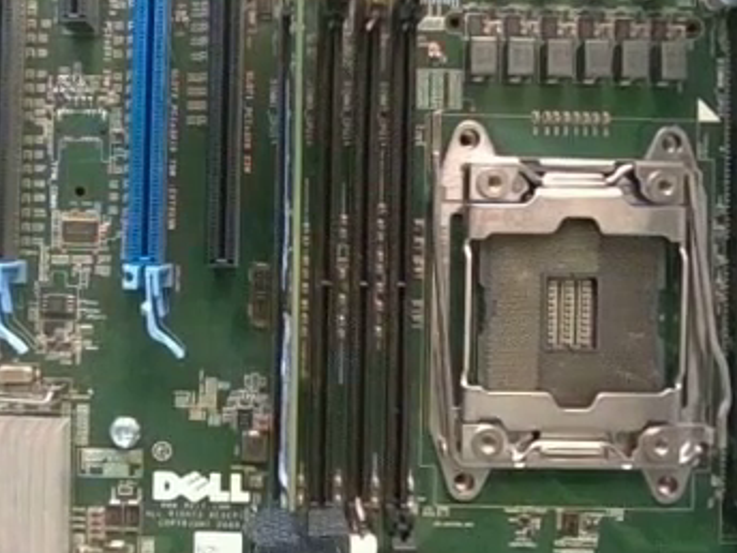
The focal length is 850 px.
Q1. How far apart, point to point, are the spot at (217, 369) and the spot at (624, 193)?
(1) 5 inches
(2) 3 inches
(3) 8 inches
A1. 1

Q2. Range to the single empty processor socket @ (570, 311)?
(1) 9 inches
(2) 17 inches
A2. 1

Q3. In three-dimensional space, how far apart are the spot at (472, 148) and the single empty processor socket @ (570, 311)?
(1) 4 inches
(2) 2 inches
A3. 2

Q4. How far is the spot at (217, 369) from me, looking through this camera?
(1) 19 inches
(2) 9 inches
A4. 2

